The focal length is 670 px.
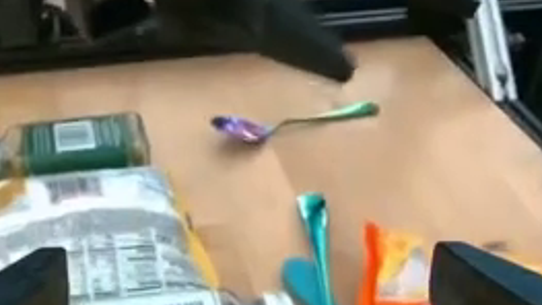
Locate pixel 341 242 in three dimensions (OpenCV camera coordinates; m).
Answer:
(0.040, 0.053, 0.402)

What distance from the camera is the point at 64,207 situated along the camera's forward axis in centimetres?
33.5

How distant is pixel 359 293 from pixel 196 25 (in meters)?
0.186

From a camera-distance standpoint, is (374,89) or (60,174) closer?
(60,174)

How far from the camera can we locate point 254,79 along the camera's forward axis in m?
0.541

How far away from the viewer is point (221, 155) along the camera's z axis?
46.1 centimetres

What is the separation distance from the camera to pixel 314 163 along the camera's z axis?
46.0 centimetres

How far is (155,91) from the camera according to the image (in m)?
0.517

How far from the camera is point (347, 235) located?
1.336 ft

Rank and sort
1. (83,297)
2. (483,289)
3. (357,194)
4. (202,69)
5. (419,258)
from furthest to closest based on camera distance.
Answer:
(202,69), (357,194), (419,258), (83,297), (483,289)

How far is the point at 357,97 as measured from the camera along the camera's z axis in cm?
53.2

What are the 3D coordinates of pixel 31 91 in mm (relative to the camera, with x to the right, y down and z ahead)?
(-188, -48, 504)

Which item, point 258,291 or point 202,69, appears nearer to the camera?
point 258,291

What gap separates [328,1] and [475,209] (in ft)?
0.879

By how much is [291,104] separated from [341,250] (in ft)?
0.507

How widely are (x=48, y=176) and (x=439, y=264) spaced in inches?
11.78

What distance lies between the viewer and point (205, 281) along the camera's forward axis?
0.336 meters

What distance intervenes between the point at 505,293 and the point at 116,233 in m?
0.263

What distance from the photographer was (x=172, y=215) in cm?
35.9

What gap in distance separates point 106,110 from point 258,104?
11.6cm

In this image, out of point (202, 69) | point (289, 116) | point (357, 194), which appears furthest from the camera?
point (202, 69)

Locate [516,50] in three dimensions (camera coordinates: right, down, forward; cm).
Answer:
(22.6, -9.6, 65.7)

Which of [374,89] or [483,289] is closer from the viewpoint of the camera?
[483,289]
